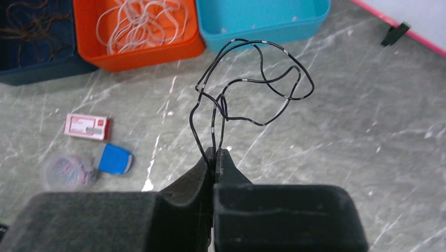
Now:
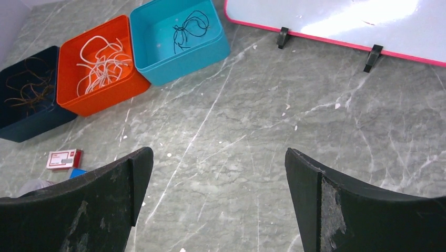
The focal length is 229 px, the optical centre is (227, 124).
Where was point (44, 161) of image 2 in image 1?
[58, 122]
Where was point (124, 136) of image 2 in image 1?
[169, 112]
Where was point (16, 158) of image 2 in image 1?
[14, 107]
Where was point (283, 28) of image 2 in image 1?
[403, 25]
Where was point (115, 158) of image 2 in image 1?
[158, 138]
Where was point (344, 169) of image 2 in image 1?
[417, 203]
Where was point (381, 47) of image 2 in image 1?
out of view
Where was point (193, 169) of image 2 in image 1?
[257, 171]
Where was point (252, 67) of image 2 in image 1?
[341, 61]
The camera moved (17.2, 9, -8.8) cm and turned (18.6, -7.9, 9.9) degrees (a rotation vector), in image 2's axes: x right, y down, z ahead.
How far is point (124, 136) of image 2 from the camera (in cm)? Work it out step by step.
Same point in image 1: (169, 112)
Lens distortion: small
Corrected for the turn = (169, 112) rotated by (-18.6, 7.9, -9.9) degrees = (205, 195)
Shift in x = 205 − 124 = 81 px
Pixels from centre = 205 − 227 = -22 px
Depth = (focal length × move right − pixels from centre × move ahead) ÷ shift = (229 × 17.2 − (-22) × (-8.8)) ÷ 81 = (3938.8 − 193.6) ÷ 81 = 3745.2 ÷ 81 = 46.2 cm
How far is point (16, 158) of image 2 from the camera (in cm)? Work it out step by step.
Same point in image 1: (14, 107)
Lens distortion: small
Corrected for the turn = (14, 107) rotated by (-18.6, 7.9, -9.9) degrees = (64, 213)
Shift in y = 213 − 158 = 55 px
Pixels from centre = 213 − 124 = 89 px
Depth = (focal length × move down − pixels from centre × move ahead) ÷ shift = (229 × 9 − 89 × (-8.8)) ÷ 55 = (2061 − (-783.2)) ÷ 55 = 2844.2 ÷ 55 = 51.7 cm
